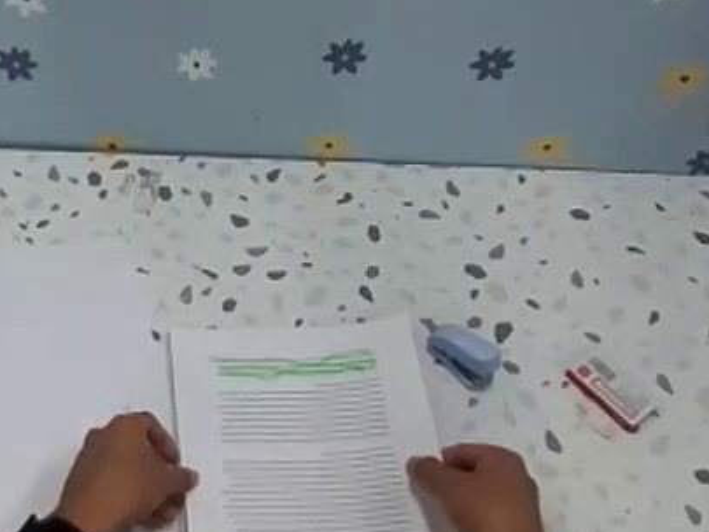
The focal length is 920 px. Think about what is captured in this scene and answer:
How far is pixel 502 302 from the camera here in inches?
35.57

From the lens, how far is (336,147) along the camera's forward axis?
94.7 centimetres

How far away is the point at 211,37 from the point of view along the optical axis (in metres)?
0.825

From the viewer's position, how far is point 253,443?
75.1 cm

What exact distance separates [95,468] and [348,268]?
0.343 meters

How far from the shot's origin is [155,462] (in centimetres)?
66.7

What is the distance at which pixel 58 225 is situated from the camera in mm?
838

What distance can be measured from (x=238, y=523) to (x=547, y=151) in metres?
0.502

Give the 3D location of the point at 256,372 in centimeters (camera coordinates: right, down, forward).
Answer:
(-8.3, 9.1, 79.0)

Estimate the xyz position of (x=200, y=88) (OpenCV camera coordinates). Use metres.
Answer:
(-0.143, -0.165, 0.860)

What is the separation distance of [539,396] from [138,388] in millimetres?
344

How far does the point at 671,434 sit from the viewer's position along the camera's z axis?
2.815ft

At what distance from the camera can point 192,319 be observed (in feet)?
2.653

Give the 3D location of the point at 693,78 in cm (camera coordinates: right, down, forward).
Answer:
(29.1, -16.6, 94.3)

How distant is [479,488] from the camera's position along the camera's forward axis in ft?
2.267
